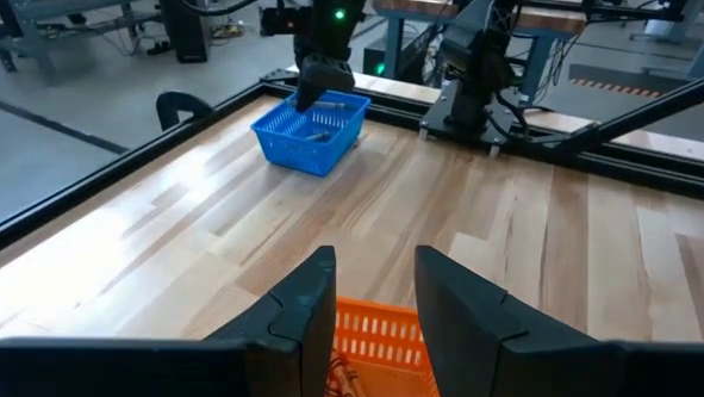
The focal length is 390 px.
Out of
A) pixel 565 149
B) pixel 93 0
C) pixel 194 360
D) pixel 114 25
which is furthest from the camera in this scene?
pixel 114 25

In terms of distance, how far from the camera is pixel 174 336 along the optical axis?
0.32 meters

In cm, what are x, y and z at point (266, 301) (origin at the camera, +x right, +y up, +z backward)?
(-1.6, -1.9, -7.0)

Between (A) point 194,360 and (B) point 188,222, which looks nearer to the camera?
(A) point 194,360

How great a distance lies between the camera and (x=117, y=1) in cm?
305.5

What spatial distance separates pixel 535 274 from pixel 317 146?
0.905 feet

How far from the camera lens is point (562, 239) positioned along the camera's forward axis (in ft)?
1.40

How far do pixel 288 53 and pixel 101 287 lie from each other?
353.9 centimetres

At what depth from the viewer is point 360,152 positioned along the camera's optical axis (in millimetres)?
561

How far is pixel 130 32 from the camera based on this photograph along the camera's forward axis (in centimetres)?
353.8

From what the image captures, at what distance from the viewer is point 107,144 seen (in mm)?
2176

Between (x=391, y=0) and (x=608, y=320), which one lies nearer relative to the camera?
(x=608, y=320)

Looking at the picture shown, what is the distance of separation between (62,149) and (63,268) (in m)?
2.23

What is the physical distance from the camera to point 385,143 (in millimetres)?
582

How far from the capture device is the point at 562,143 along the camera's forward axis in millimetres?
534

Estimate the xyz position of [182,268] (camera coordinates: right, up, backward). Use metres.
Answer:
(-0.166, -0.069, -0.375)

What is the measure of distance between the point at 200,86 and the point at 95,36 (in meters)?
1.70
